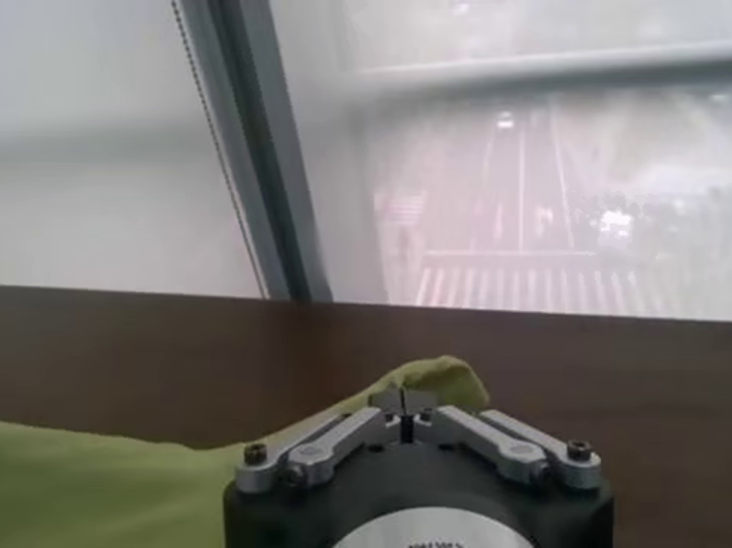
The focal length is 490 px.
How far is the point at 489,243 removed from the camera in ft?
1.979

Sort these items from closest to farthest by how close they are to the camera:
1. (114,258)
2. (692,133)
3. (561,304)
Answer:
(692,133) → (561,304) → (114,258)

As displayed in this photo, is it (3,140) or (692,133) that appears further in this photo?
(3,140)

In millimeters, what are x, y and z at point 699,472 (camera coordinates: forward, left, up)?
(290, -204, -121)

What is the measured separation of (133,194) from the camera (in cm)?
70.7

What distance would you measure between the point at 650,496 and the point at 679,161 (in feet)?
1.164

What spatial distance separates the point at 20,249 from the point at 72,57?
35.0cm

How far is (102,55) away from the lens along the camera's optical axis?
24.36 inches

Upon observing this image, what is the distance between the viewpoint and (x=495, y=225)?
0.589 metres

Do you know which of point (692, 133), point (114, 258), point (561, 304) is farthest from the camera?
point (114, 258)

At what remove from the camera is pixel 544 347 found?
0.401 metres

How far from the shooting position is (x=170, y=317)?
0.524 m

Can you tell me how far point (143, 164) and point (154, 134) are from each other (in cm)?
4.9

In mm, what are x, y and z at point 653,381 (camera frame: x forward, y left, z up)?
(353, -212, -80)

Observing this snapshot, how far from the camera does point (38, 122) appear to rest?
0.685 metres

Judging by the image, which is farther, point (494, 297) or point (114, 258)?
point (114, 258)

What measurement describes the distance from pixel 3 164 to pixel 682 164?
887 mm

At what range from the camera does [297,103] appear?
59.1 cm

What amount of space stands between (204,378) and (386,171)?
318 millimetres

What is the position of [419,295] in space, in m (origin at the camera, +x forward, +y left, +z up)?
(0.674, -0.074, -0.030)

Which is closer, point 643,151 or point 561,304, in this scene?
point 643,151

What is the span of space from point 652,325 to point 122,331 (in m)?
0.508

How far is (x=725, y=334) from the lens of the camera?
1.257 ft
